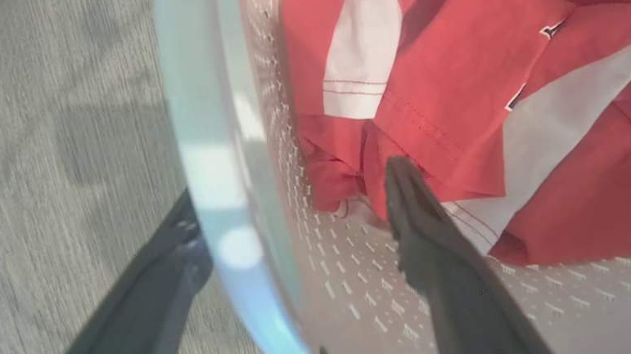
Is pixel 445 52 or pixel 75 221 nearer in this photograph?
pixel 445 52

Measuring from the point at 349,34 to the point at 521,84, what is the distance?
7.9cm

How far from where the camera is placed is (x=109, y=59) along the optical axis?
0.216 metres

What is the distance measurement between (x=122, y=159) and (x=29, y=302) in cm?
10.7

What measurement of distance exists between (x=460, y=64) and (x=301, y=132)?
0.272ft

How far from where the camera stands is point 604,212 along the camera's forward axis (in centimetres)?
20.0

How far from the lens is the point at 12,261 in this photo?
242 millimetres

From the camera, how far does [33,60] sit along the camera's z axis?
0.212 meters

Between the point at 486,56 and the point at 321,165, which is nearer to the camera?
the point at 486,56

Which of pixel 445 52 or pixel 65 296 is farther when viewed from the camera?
pixel 65 296

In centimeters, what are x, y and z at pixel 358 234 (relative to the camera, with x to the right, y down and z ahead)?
(2.2, 2.9, 21.1)

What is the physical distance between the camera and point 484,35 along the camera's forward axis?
17.0 centimetres

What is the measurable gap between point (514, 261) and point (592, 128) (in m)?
0.076

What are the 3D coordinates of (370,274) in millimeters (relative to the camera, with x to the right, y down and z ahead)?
(24, 43, 187)

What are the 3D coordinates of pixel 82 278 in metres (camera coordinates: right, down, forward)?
(-0.140, 0.061, 0.249)

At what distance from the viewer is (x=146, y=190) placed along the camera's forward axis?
238mm

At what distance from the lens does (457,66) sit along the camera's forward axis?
0.175m

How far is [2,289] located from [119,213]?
0.086m

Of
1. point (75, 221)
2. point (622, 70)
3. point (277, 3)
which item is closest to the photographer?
point (622, 70)

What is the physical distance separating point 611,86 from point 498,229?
3.18 inches

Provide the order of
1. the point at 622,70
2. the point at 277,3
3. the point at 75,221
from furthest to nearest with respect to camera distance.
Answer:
the point at 75,221 > the point at 277,3 > the point at 622,70

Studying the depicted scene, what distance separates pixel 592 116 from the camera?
6.97 inches

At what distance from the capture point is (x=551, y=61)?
0.167 metres
